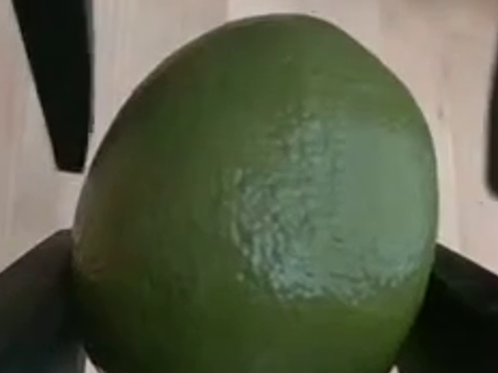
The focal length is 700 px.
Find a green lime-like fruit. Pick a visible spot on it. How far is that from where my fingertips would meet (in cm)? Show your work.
Where the fingertips would meet: at (245, 262), depth ~ 10.9 cm
Green lime-like fruit: at (256, 219), depth ~ 7.6 cm
Ahead = object depth - fingertip depth = 7.6 - 10.9 = -3.3 cm
Right of the fingertips ~ -0.2 cm
Down from the fingertips ~ -1.0 cm
Total distance = sqrt(ahead**2 + right**2 + down**2) = sqrt((-3.3)**2 + (-0.2)**2 + (-1.0)**2) = 3.5 cm
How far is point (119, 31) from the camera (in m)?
0.324
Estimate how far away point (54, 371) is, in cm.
8.4
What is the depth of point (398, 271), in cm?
8.2
